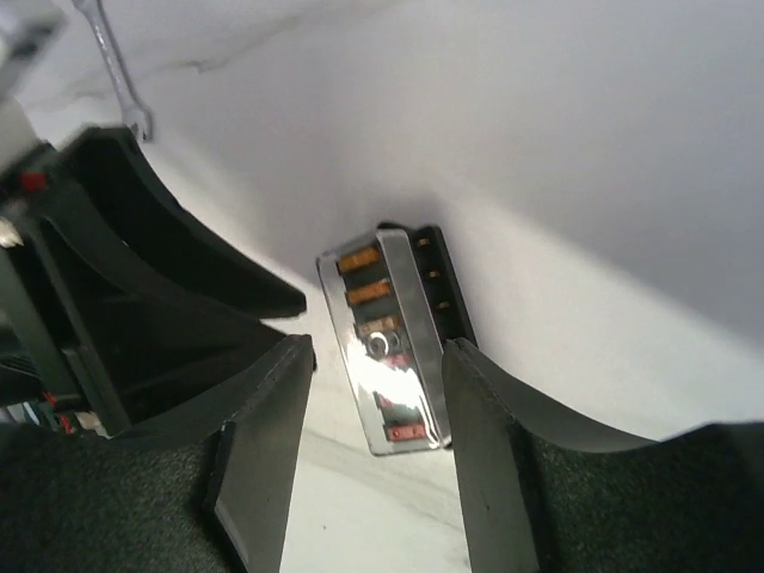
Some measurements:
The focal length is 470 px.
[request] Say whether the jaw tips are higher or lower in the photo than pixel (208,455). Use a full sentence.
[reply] In the photo, the jaw tips appear higher than pixel (208,455).
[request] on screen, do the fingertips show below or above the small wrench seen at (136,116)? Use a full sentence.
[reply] The fingertips appear below the small wrench seen at (136,116) in the photo.
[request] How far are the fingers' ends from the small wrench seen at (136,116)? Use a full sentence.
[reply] The small wrench seen at (136,116) lies roughly 314 millimeters from the fingertips.
